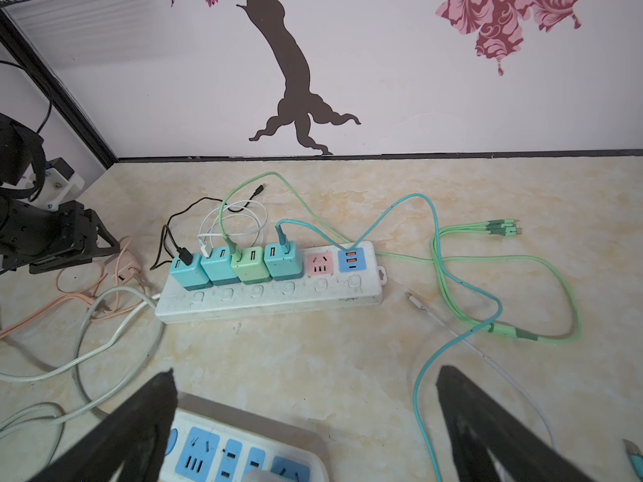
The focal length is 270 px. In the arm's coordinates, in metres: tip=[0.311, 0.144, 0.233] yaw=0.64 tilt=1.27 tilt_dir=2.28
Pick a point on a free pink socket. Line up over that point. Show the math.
Free pink socket: pixel (319, 263)
Where the gripper would land: (352, 468)
Error right in the picture ≈ -0.015 m
Error up in the picture ≈ 0.196 m
Picture right, in the arm's axes = (cos(yaw), sin(yaw)) = (cos(0.64), sin(0.64)) = (0.802, 0.597)
Picture up, in the arm's axes = (-sin(yaw), cos(yaw)) = (-0.597, 0.802)
Move = error right · picture right + error up · picture up = -0.015 · (0.802, 0.597) + 0.196 · (-0.597, 0.802) = (-0.129, 0.148) m
Target = tip + move = (0.311, 0.144) + (-0.129, 0.148) = (0.182, 0.292) m
Distance to move = √((-0.129)² + 0.148²) = 0.196 m
Already lined up (within 0.02 m)? 0.196 ≥ 0.02, so no
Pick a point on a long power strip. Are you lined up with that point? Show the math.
Long power strip: pixel (268, 302)
Where the gripper would land: (352, 468)
Error right in the picture ≈ -0.084 m
Error up in the picture ≈ 0.151 m
Picture right, in the arm's axes = (cos(yaw), sin(yaw)) = (cos(0.64), sin(0.64)) = (0.802, 0.597)
Picture up, in the arm's axes = (-sin(yaw), cos(yaw)) = (-0.597, 0.802)
Move = error right · picture right + error up · picture up = -0.084 · (0.802, 0.597) + 0.151 · (-0.597, 0.802) = (-0.158, 0.071) m
Target = tip + move = (0.311, 0.144) + (-0.158, 0.071) = (0.153, 0.215) m
Distance to move = √((-0.158)² + 0.071²) = 0.173 m
Lined up (within 0.02 m)? 0.173 ≥ 0.02, so no
